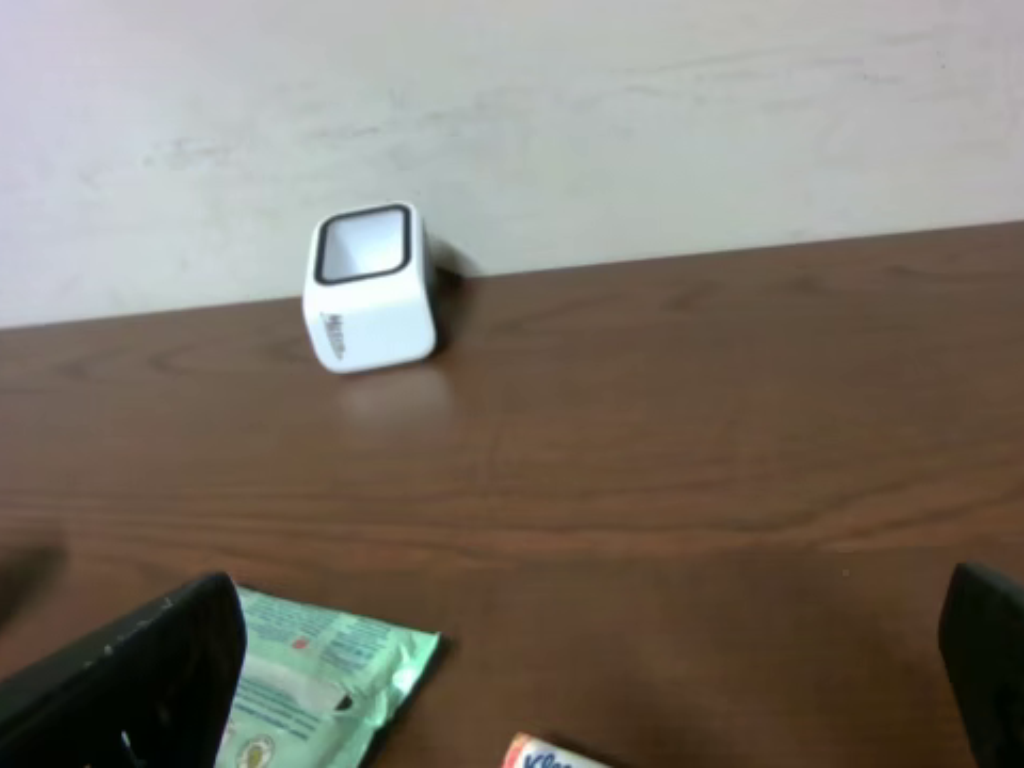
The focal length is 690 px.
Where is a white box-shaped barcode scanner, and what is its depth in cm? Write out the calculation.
Pixel: (365, 295)
Endpoints: (303, 299), (429, 278)
Size in the image = √((429 - 303)² + (299 - 278)²) = 128 px
Actual size ≈ 8.8 cm
Depth = focal length · actual size / size in the image = 690 · 8.8 / 128 = 47.4 cm
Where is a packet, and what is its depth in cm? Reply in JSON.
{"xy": [331, 668], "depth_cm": 25.9}
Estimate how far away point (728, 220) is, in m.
0.57
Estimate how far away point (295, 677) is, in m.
0.26
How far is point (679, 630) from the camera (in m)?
0.28
